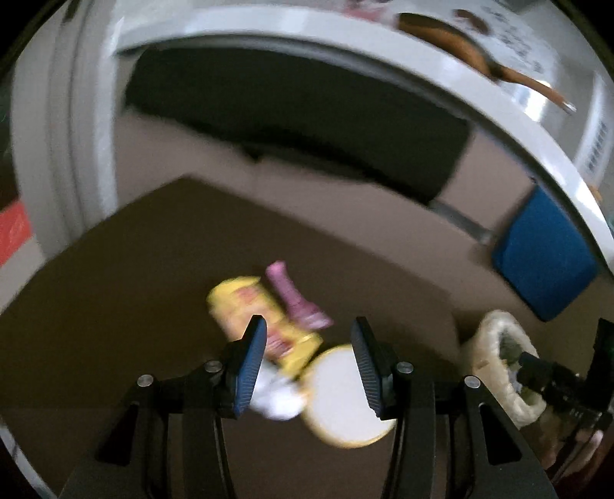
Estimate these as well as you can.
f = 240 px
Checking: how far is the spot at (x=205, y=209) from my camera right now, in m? ~0.35 m
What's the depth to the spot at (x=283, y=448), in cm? ~15 cm
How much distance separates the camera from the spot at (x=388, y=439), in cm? ~17 cm
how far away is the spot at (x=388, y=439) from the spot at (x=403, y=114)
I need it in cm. ~39 cm
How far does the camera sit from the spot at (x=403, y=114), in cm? ~26 cm
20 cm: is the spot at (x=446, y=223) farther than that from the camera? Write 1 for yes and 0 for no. 1
